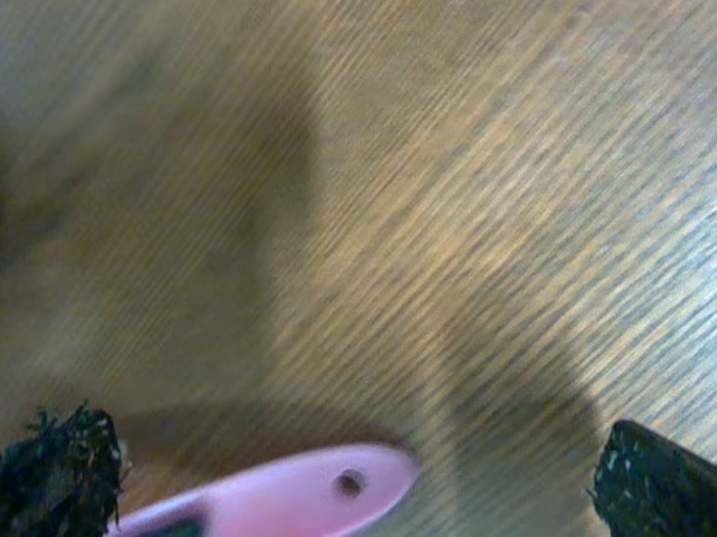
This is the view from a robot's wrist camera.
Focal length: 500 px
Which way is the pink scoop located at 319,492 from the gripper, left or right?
left

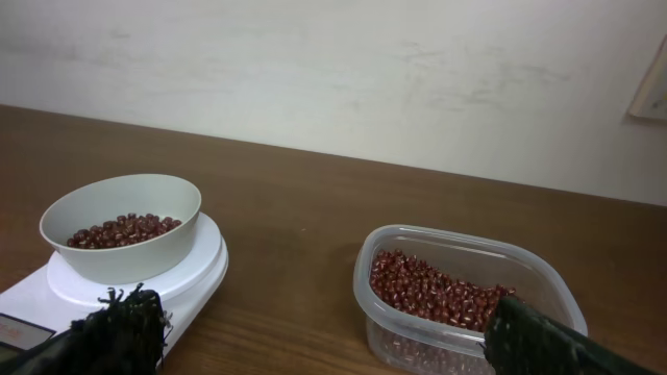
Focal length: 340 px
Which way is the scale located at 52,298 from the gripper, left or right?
left

